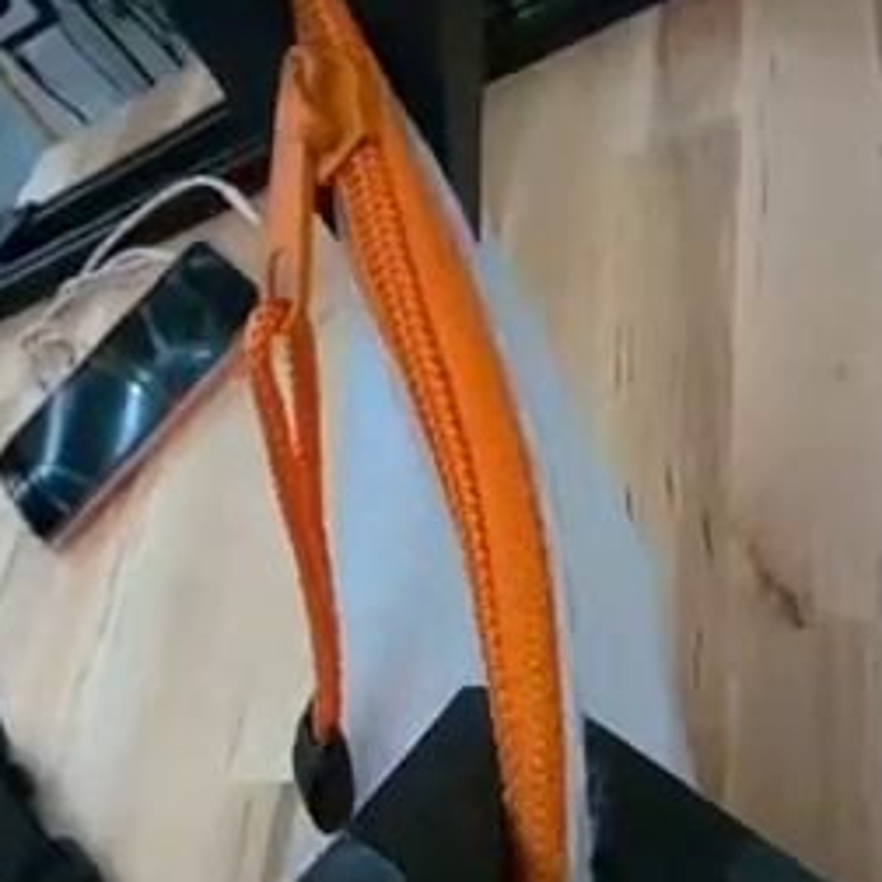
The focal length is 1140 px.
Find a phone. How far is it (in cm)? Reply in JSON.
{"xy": [131, 400], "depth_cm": 50.8}
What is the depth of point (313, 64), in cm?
11.1
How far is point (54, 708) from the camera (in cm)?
44.8
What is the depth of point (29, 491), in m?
0.514
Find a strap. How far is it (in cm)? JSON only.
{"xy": [5, 796], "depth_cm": 41.1}
